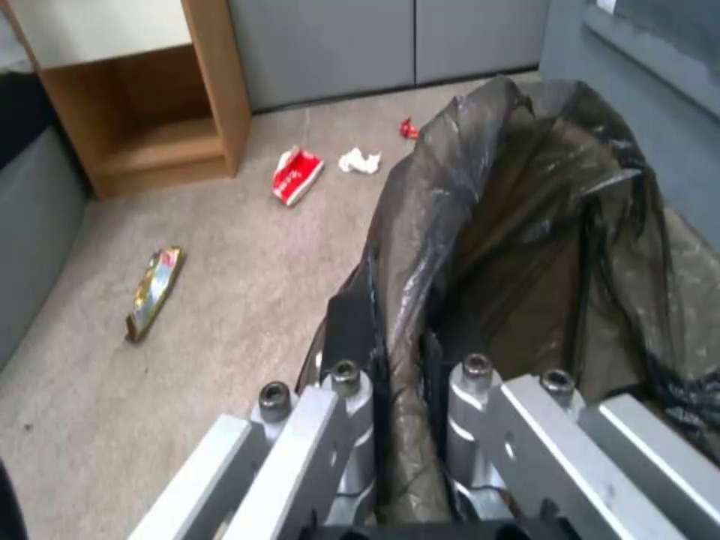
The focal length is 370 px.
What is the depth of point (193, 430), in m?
0.59
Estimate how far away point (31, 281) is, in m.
0.80
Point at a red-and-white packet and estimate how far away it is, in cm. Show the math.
Pixel: (298, 169)
Opposite edges: (278, 197), (308, 152)
Size in pixels = sqrt((308 - 278)^2 + (197 - 152)^2) = 54 px
Physical size ≈ 14.6 cm
Depth = focal length * physical size / size in pixels = 370 * 14.6 / 54 = 100.0 cm
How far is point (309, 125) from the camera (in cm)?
118.8
